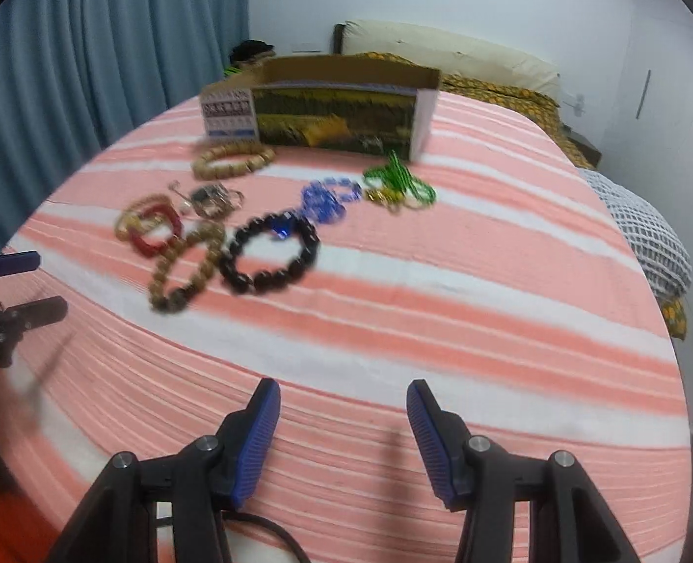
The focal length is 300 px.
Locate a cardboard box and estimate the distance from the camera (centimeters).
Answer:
(338, 107), 28.2 centimeters

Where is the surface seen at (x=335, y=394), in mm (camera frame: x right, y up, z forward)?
(-5, -56, 144)

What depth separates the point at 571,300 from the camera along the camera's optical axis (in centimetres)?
18.8

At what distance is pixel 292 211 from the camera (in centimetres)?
22.6

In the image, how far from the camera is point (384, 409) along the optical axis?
139 millimetres

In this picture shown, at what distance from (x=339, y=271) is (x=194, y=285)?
9.9 cm

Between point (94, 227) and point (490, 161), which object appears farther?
point (490, 161)

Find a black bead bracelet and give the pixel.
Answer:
(269, 254)

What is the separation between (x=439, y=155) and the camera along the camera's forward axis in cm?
33.1

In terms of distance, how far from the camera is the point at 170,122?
1.544 feet

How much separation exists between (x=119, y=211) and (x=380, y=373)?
0.322 metres

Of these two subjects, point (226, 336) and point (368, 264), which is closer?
point (226, 336)

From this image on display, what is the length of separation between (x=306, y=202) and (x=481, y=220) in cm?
15.4

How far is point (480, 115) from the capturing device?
50.1cm

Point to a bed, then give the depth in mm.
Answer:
(494, 87), 1623 mm

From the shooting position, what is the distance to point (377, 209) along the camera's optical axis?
25.0 centimetres

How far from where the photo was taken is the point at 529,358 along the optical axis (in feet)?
0.514

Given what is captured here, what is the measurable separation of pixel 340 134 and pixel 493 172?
7.27 inches

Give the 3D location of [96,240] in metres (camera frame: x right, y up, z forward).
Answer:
(-0.255, 0.048, 0.229)

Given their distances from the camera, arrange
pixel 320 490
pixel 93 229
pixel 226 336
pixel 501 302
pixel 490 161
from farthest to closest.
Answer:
pixel 490 161 → pixel 93 229 → pixel 501 302 → pixel 226 336 → pixel 320 490
